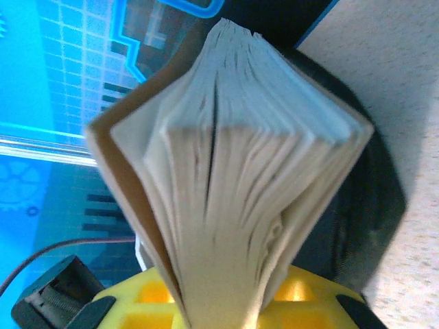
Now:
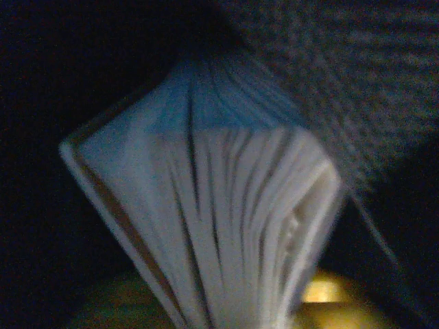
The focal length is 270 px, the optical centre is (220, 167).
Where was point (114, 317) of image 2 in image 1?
on the gripper
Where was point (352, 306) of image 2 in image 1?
on the gripper
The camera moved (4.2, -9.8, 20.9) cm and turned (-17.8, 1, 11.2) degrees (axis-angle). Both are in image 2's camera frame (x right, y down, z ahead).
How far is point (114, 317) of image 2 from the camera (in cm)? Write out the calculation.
Same point in image 1: it moves with the camera, so can't triangulate
Estimated depth ≈ 6.0 cm
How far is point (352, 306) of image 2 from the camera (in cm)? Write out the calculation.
Same point in image 1: it moves with the camera, so can't triangulate
Estimated depth ≈ 6.1 cm
